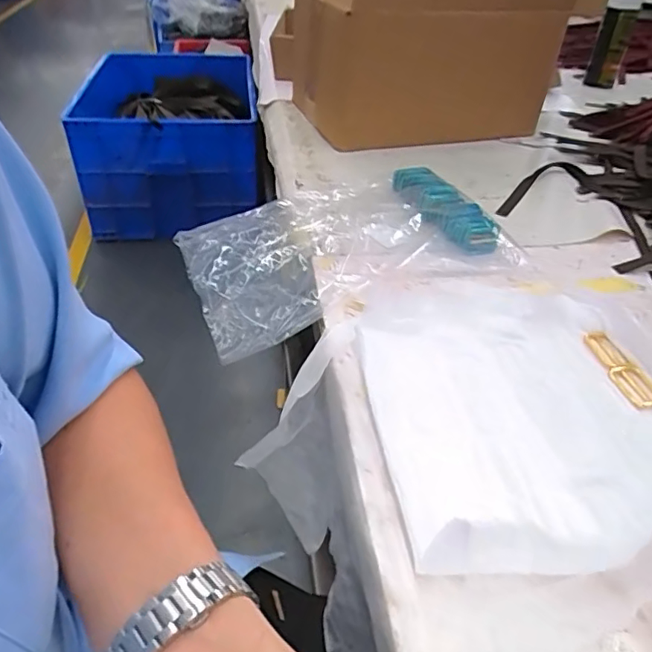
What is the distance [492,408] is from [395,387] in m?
0.08

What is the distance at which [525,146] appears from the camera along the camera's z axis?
36.34 inches

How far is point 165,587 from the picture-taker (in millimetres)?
238

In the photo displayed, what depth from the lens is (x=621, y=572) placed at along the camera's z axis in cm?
32.6

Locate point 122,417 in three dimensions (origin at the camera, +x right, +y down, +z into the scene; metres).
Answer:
(-0.124, 0.056, 0.330)

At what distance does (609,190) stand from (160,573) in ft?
2.53

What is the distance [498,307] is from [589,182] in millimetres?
383

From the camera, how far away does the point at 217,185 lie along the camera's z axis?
190.6 centimetres

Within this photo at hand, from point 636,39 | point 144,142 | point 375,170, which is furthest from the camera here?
point 144,142

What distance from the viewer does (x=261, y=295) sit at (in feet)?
1.92

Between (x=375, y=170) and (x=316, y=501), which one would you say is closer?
(x=316, y=501)

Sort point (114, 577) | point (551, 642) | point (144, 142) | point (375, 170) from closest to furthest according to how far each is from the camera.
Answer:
point (114, 577) → point (551, 642) → point (375, 170) → point (144, 142)

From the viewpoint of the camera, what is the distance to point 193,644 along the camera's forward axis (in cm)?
22.0

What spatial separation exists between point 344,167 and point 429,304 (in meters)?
0.35

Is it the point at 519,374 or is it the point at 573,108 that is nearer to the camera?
the point at 519,374

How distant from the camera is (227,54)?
2.44 metres

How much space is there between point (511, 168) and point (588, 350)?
44.4 centimetres

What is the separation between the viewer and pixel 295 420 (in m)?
0.50

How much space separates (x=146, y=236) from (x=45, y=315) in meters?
1.98

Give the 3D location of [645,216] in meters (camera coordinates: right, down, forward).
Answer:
(0.426, -0.146, 0.718)

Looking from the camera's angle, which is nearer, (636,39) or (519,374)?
(519,374)

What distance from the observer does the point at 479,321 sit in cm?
50.5

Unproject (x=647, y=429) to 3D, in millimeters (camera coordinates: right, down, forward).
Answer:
(256, 82, 432)
